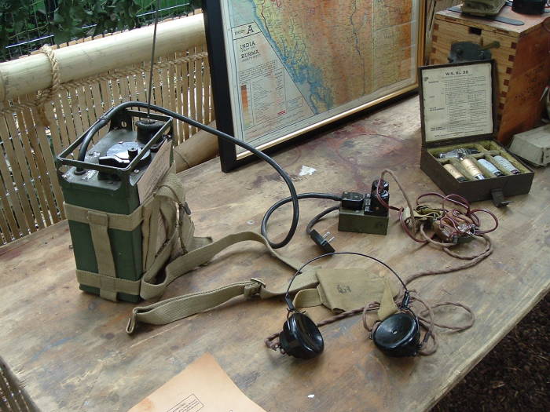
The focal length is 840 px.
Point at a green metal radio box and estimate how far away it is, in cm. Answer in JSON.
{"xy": [114, 197], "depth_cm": 114.5}
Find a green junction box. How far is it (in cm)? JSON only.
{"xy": [361, 222], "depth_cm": 140.0}
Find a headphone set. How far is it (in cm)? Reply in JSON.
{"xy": [383, 337], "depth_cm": 116.8}
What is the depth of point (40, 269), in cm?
130.9
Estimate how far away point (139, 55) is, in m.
1.548
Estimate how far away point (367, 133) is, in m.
1.718
